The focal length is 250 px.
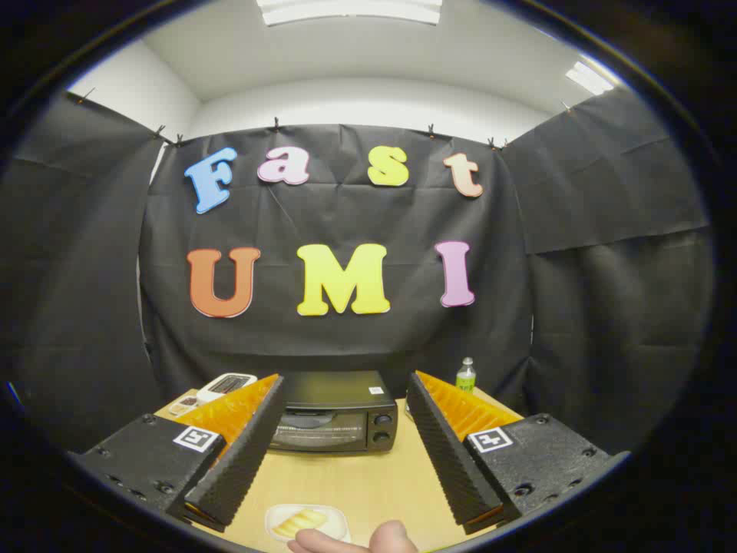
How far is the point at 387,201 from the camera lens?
3.597 ft

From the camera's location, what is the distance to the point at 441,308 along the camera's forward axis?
978 mm

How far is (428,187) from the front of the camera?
113.9cm

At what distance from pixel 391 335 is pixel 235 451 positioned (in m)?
0.906

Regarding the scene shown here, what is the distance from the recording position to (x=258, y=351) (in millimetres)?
845

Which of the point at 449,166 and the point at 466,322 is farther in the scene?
the point at 449,166

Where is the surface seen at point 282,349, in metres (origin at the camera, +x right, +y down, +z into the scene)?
(-0.317, 0.310, 0.863)

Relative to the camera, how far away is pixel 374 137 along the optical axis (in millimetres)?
1176

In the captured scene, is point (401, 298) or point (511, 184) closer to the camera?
point (401, 298)

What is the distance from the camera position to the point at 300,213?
102.5 centimetres

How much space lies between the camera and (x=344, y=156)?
3.655 feet

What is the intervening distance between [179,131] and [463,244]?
6.072ft

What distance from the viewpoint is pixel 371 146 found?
1159 millimetres

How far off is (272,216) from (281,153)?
424 mm

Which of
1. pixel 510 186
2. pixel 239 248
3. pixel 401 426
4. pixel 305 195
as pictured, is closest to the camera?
pixel 401 426

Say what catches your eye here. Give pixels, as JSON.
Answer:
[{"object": "bench", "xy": [344, 475]}]

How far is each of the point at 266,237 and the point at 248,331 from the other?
0.443m

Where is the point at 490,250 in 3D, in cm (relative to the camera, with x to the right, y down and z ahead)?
(57.8, -14.7, 108.2)
